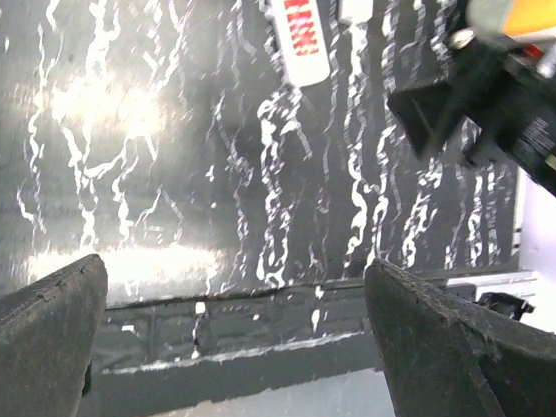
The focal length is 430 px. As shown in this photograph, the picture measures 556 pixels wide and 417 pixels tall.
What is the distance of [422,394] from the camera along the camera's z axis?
0.344 ft

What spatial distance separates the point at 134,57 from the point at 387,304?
36.7 cm

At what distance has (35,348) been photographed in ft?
0.309

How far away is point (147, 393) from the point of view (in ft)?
1.439

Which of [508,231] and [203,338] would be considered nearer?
[203,338]

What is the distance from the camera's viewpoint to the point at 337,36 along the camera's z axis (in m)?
0.541

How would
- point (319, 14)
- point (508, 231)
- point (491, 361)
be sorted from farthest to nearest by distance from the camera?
point (508, 231), point (319, 14), point (491, 361)

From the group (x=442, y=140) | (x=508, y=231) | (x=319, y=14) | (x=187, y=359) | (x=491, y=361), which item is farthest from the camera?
(x=508, y=231)

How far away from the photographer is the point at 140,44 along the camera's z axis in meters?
0.407

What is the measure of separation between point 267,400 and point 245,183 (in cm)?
26.7

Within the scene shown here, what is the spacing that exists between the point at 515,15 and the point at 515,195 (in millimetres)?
345

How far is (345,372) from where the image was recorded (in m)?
0.598

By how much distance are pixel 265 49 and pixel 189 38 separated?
3.60 inches

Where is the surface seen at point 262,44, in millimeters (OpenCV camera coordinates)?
(-18, -183, 483)

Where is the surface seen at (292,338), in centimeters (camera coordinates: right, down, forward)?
(1.7, 16.2, 54.1)

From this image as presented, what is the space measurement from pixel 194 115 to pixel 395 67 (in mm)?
307

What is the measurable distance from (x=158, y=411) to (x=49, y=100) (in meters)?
0.331

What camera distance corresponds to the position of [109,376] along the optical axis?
416mm

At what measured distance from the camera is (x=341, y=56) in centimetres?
54.8

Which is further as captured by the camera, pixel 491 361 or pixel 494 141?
pixel 494 141

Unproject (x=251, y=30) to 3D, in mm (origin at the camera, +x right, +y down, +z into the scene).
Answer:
(-30, -195, 474)

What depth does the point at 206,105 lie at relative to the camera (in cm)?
45.1

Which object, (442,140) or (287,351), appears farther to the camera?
(287,351)
